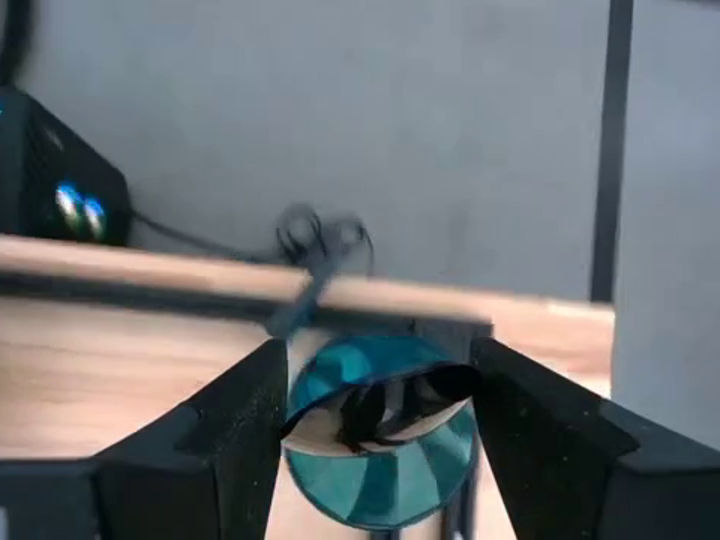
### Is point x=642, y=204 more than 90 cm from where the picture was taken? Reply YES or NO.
YES

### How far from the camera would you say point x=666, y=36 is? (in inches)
Somewhere near 59.0 in.

